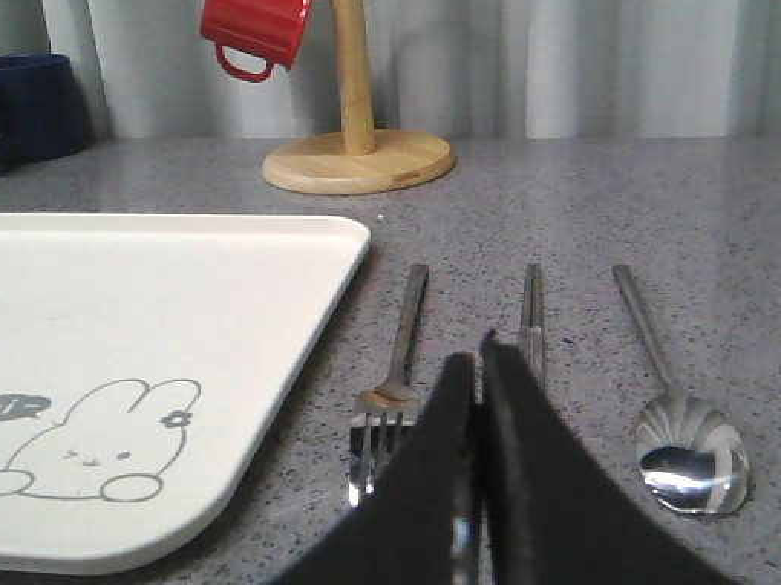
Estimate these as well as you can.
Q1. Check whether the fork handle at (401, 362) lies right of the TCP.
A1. no

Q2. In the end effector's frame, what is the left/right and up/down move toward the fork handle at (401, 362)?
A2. The gripper should go 1.3 in to the left and 4.3 in down.

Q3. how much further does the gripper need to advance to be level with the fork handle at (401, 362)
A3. The fork handle at (401, 362) is 7.1 in ahead.

